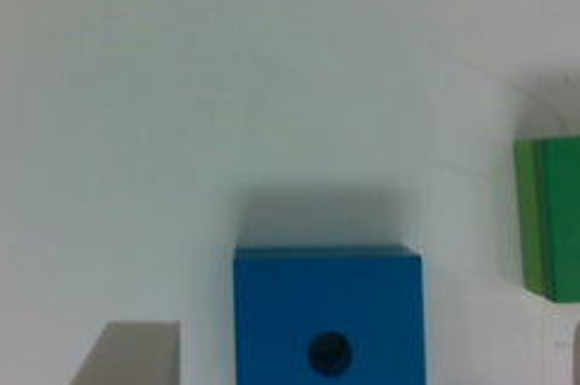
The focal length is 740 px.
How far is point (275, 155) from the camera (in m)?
0.299
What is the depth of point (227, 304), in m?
0.300
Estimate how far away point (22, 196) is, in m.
0.302
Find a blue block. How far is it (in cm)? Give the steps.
Pixel: (357, 383)
Endpoints: (238, 343), (423, 340)
Size in the image = √((423 - 238)² + (343 - 340)²) = 185 px
Real size ≈ 6.7 cm
Distance = focal length · real size / size in the image = 740 · 6.7 / 185 = 26.8 cm
